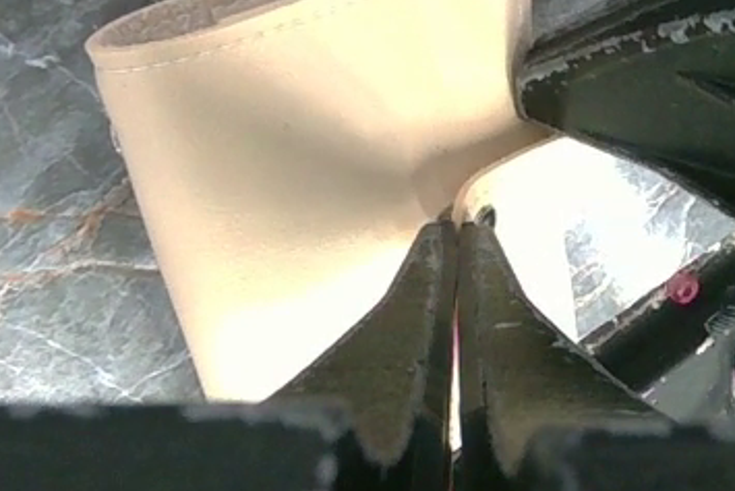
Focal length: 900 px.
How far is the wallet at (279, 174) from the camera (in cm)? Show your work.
True size ~ 6.5 cm
Edge pixels: (145, 223), (510, 93)
Apparent size = sqrt((510 - 145)**2 + (223 - 93)**2) = 387 px
Distance from the camera = focal length * true size / apparent size = 900 * 6.5 / 387 = 15.1 cm
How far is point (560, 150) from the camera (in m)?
0.168
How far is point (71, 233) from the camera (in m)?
0.145
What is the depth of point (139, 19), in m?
0.133
